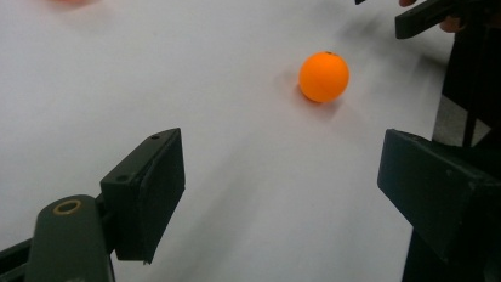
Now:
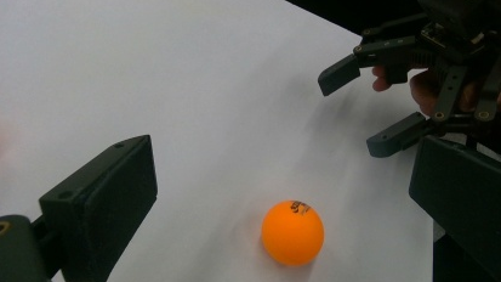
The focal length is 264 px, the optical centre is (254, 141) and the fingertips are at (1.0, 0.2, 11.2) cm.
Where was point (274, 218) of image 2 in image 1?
[311, 61]
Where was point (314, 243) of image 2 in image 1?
[342, 80]
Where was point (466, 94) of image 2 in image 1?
out of view
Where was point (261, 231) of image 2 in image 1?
[298, 78]
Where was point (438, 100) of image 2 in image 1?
out of view
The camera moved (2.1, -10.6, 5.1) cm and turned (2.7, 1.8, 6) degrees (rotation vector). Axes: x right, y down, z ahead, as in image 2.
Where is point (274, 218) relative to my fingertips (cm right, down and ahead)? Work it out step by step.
In image 1: (311, 61)
Lens distortion: small
With the camera's turn undone = (311, 61) rotated by (-2.7, -1.8, -6) degrees = (294, 70)
Shift in y = 70 - 218 = -148 px
Pixels from centre = 70 - 141 = -71 px
Depth = (focal length × move down - pixels from centre × move ahead) / shift = (264 × (-10.6) - (-71) × 5.1) / (-148) = (-2798.4 - (-362.1)) / (-148) = -2436.3 / (-148) = 16.5 cm
Right of the camera = (x - centre x) × depth / focal length = (274 - 254) × 16.5 / 264 = 1.2 cm
Down from the camera = (y - centre y) × depth / focal length = (218 - 141) × 16.5 / 264 = 4.8 cm
Offset = (right, down, depth) - fingertips = (1.2, 4.8, 16.5) - (1.0, 0.2, 11.2) = (0.2, 4.6, 5.3) cm
Is that point where the fingertips would close? no
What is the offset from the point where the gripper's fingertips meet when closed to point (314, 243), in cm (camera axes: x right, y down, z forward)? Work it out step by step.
In image 1: (342, 80)
Lens distortion: small
With the camera's turn undone = (342, 80) rotated by (-2.7, -1.8, -6) degrees = (326, 85)
Shift in y = 85 - 243 = -158 px
Pixels from centre = 85 - 141 = -56 px
Depth = (focal length × move down - pixels from centre × move ahead) / shift = (264 × (-10.6) - (-56) × 5.1) / (-158) = (-2798.4 - (-285.6)) / (-158) = -2512.8 / (-158) = 15.9 cm
Right of the camera = (x - centre x) × depth / focal length = (314 - 254) × 15.9 / 264 = 3.6 cm
Down from the camera = (y - centre y) × depth / focal length = (243 - 141) × 15.9 / 264 = 6.1 cm
Offset = (right, down, depth) - fingertips = (3.6, 6.1, 15.9) - (1.0, 0.2, 11.2) = (2.6, 5.9, 4.7) cm
Is that point where the fingertips would close? no
